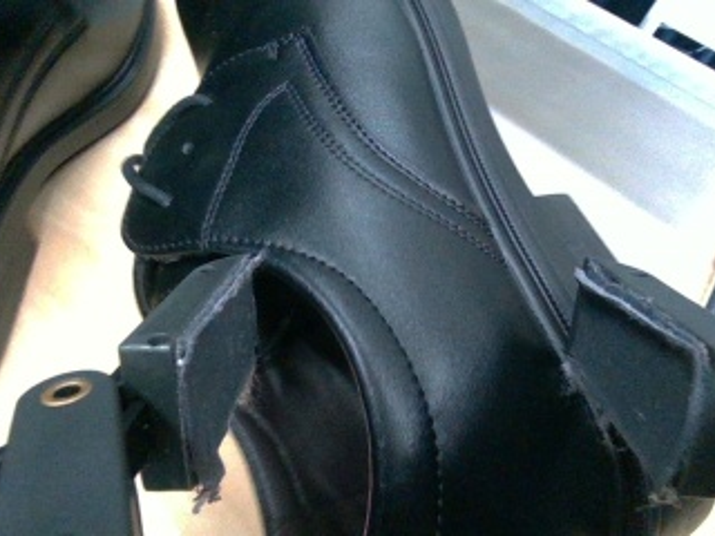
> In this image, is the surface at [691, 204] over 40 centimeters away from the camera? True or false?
false
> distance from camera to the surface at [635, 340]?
About 7.7 centimeters.
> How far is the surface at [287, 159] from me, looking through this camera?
Its depth is about 11.0 centimeters.
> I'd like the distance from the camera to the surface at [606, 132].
Approximately 30.8 centimeters.
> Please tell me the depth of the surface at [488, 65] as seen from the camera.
Somewhere near 32.7 centimeters.
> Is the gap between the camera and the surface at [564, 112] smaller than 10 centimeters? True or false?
false
